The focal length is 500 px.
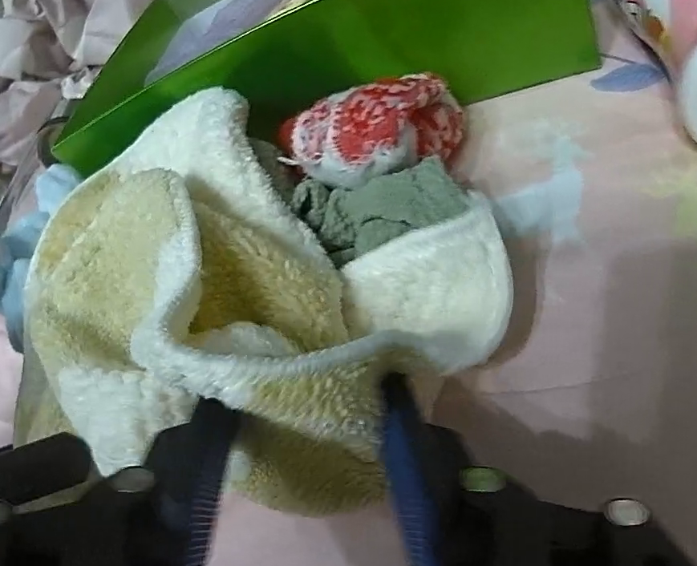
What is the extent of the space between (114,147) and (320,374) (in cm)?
18.3

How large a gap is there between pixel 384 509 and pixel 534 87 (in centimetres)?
16.8

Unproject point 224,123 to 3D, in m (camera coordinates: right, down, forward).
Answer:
(-0.042, -0.055, 0.159)

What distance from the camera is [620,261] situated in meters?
0.13

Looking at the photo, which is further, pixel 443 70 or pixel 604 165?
pixel 443 70

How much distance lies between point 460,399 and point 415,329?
2.4cm

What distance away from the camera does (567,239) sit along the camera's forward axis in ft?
0.47

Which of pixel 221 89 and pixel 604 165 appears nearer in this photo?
pixel 604 165

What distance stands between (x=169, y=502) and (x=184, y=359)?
37 mm

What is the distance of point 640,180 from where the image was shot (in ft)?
0.46

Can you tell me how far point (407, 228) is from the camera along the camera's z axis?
137 millimetres

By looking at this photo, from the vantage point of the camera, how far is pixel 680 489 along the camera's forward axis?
0.09 metres

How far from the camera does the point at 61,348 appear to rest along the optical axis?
5.35 inches

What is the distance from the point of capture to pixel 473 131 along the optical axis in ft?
0.61

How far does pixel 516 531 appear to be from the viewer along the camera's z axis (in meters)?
0.07

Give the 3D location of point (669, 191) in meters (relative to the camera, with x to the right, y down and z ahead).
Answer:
(0.103, -0.028, 0.132)

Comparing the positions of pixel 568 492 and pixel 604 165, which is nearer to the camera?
pixel 568 492
